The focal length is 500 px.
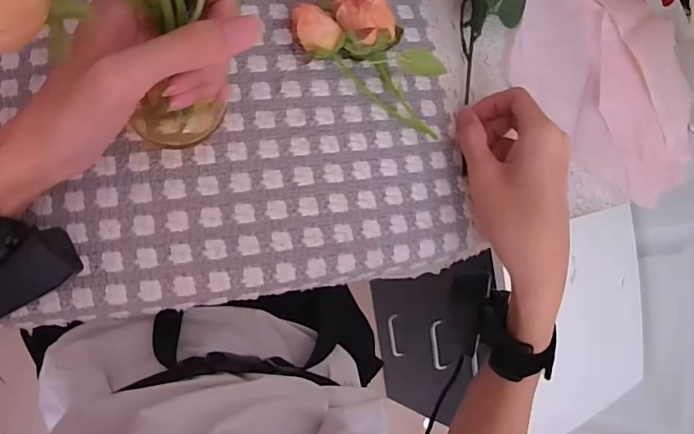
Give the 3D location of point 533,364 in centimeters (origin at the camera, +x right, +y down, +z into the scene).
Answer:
(14.0, 10.6, 33.8)

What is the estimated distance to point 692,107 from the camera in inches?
20.77

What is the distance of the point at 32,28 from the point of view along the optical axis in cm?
13.2

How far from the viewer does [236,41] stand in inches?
7.82

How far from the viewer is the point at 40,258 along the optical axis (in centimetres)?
21.6

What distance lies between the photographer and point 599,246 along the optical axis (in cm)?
89.7

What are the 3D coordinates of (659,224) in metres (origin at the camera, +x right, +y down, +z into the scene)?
(0.646, 0.027, 0.874)

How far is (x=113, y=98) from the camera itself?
0.18m

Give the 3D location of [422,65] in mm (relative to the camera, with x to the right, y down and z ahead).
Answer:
(55, -102, 333)

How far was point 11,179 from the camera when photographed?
0.19m

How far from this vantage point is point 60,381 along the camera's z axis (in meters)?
0.47

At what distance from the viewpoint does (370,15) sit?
313 millimetres
